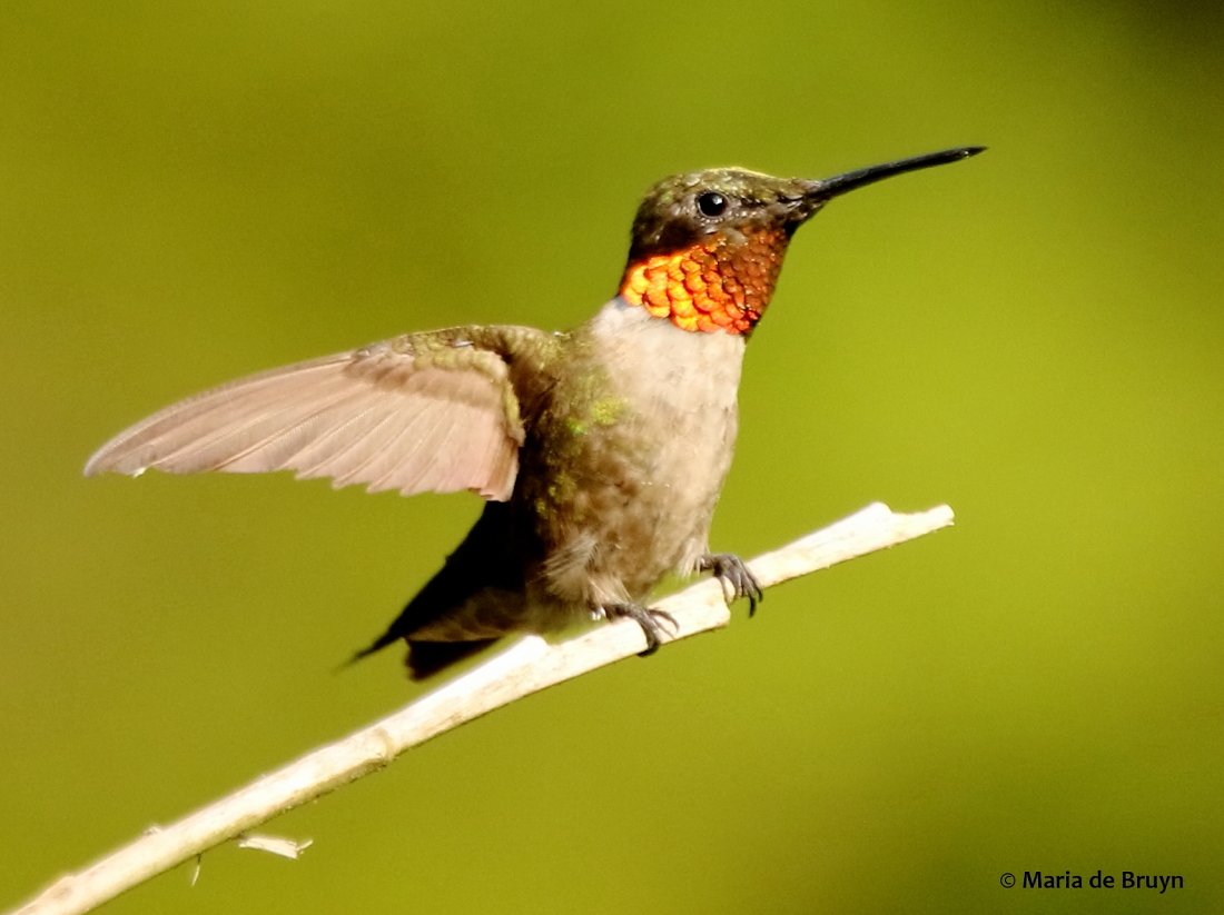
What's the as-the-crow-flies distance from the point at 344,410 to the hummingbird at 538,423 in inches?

0.7

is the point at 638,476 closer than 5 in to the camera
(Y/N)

N

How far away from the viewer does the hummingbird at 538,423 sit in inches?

7.6

